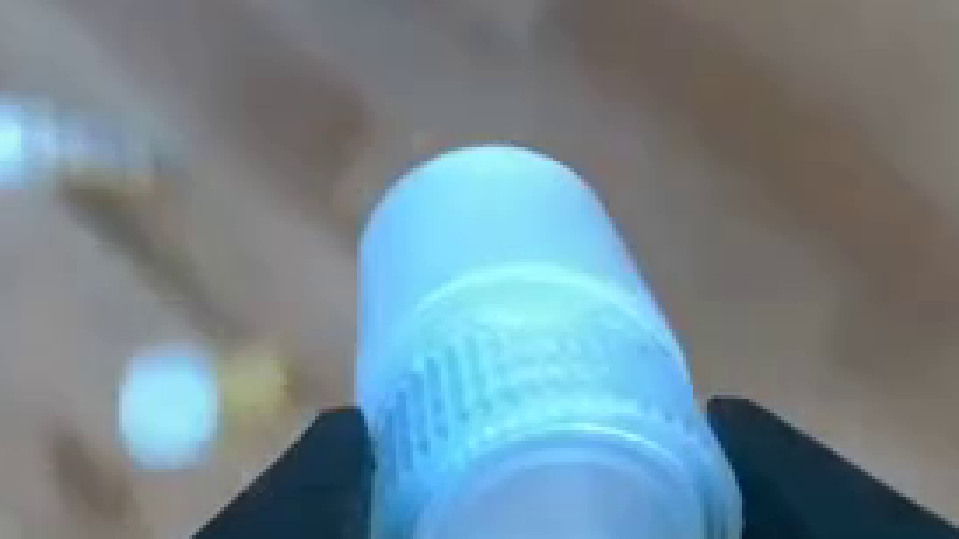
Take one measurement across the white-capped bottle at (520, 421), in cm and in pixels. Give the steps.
Physical size ≈ 2.9 cm
Edge pixels: (368, 434), (703, 406)
Size in pixels = √((703 − 368)² + (434 − 406)²) = 336 px
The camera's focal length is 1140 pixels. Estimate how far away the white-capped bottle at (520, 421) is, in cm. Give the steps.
Depth = focal length × physical size ÷ size in pixels = 1140 × 2.9 ÷ 336 = 9.8 cm
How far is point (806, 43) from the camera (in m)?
0.31
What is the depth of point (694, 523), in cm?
9.1
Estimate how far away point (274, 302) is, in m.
0.35
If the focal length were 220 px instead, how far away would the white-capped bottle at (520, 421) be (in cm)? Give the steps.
Depth = focal length × physical size ÷ size in pixels = 220 × 2.9 ÷ 336 = 1.9 cm
